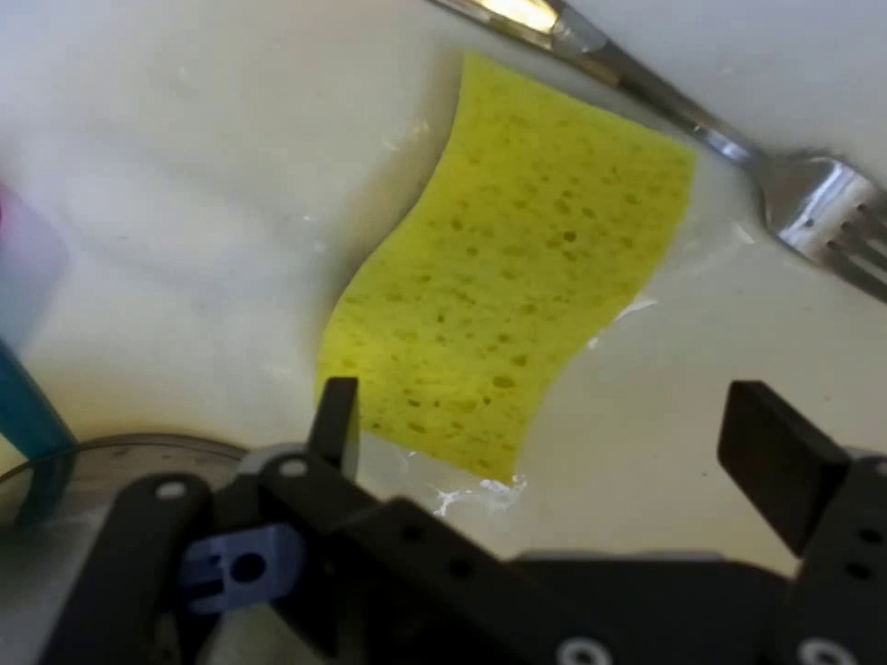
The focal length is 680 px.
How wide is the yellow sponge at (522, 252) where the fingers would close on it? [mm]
67 millimetres
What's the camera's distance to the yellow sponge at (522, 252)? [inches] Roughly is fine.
8 inches
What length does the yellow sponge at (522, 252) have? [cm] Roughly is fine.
11 centimetres
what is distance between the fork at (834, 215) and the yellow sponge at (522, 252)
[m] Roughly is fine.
0.09 metres
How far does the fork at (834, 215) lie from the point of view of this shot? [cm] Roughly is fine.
20 centimetres
